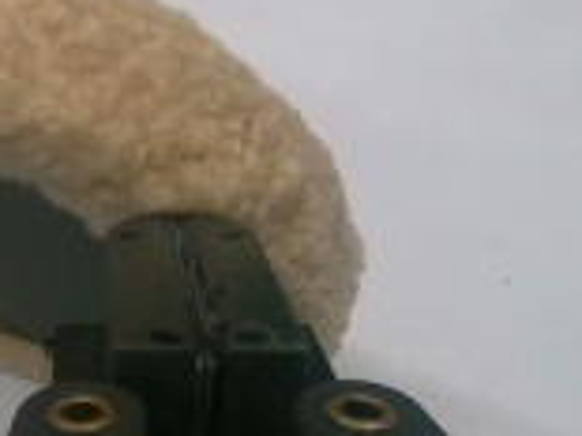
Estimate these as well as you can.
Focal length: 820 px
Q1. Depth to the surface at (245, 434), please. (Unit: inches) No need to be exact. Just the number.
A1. 3

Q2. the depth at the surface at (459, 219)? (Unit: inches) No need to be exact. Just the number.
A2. 10

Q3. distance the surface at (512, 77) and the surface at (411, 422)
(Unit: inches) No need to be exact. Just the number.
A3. 10

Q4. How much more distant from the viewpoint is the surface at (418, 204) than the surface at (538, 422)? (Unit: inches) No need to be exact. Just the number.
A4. 2

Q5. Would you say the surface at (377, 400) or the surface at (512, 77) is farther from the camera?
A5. surface at (512, 77)

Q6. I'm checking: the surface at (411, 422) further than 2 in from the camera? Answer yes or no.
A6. yes

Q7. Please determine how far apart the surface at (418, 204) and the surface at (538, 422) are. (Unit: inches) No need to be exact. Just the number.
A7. 3

